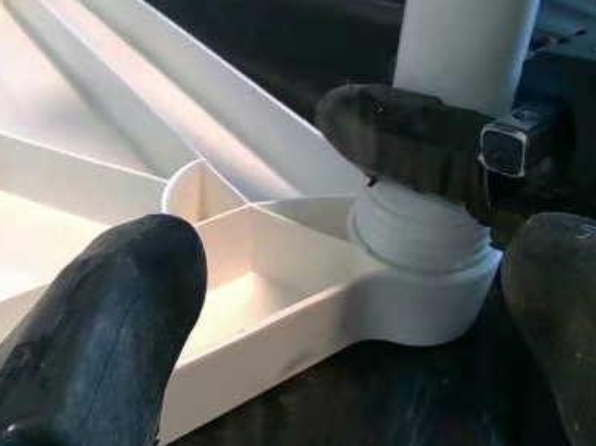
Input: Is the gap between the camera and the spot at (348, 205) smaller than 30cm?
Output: Yes.
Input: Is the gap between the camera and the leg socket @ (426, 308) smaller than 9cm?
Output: No.
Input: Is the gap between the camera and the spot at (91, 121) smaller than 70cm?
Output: Yes.
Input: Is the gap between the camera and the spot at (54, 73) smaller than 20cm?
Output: No.
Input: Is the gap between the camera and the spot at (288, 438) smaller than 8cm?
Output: No.
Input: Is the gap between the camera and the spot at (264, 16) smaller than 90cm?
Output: Yes.
